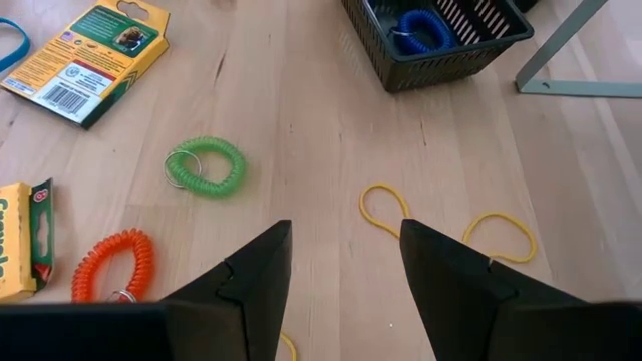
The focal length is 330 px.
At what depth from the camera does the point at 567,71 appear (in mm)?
293

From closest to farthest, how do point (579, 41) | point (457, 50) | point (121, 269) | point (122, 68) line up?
point (121, 269), point (457, 50), point (122, 68), point (579, 41)

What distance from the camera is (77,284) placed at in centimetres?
18.3

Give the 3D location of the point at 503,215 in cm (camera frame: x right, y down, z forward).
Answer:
(12.9, 2.6, 22.8)

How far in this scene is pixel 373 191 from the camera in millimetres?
229

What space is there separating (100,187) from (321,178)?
149 millimetres

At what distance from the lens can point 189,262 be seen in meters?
0.20

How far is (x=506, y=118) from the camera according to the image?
0.27m

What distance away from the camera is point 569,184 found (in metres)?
0.24

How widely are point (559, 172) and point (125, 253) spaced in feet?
1.02

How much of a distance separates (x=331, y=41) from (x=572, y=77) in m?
0.22

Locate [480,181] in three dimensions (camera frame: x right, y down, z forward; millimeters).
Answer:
(119, 2, 239)

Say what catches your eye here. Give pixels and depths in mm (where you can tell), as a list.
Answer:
- light wooden table [300, 110]: 254 mm
- yellow crayon box [18, 241]: 188 mm
- black mesh tray [440, 45]

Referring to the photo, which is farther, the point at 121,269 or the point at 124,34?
the point at 124,34

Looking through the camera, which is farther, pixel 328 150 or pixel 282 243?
pixel 328 150

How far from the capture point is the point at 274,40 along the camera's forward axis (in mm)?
284

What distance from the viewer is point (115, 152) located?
0.747 feet

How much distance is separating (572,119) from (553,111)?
0.053 feet
